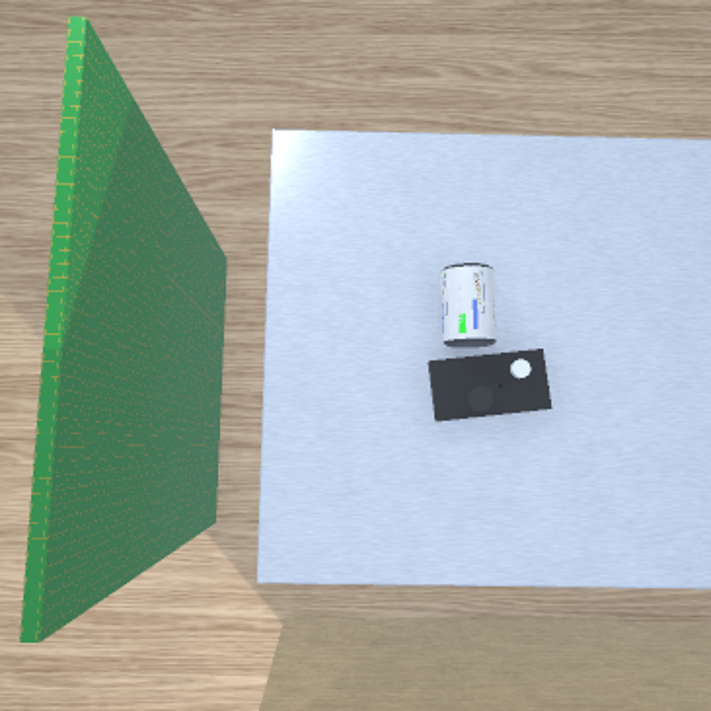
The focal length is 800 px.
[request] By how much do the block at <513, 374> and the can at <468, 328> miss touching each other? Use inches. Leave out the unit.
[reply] 0.5
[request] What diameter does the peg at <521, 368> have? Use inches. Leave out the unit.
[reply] 1.0
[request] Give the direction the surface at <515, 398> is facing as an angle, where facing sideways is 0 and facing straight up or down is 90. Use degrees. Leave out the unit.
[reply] 90
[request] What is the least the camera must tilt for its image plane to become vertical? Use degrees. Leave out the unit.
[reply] 84
